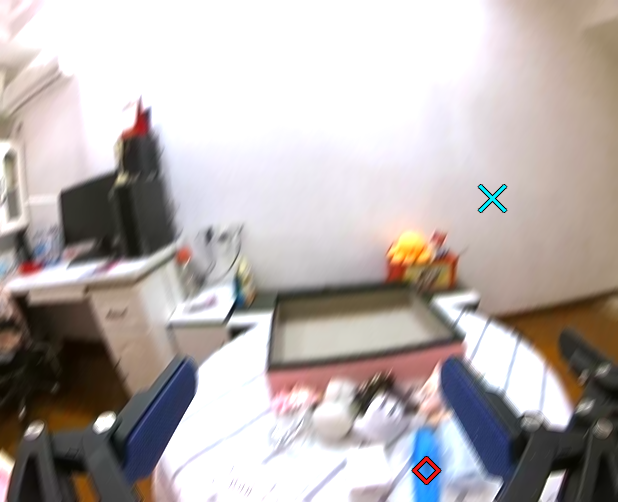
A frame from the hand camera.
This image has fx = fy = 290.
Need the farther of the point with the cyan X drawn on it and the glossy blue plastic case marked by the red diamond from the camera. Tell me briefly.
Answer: Farther: the point with the cyan X drawn on it
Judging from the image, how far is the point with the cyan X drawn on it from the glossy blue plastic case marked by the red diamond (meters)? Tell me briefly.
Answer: Straight line: 1.65 m.
